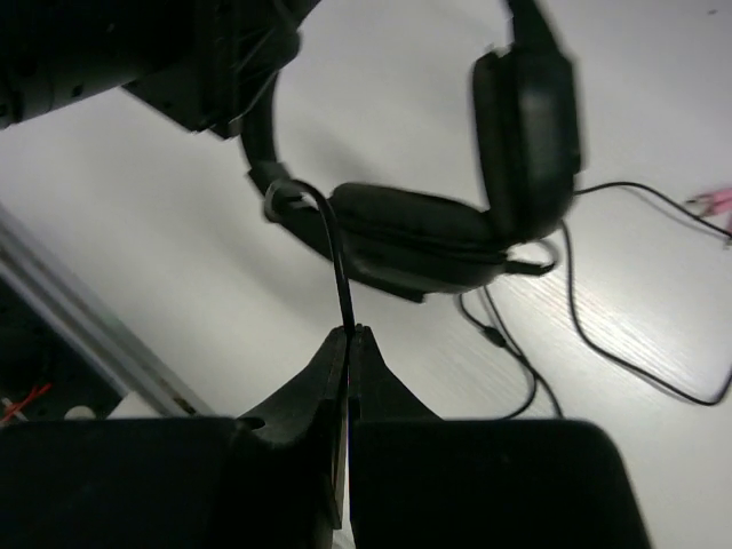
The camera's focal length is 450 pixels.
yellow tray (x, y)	Not in view
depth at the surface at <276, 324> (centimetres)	40.5
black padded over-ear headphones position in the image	<528, 126>
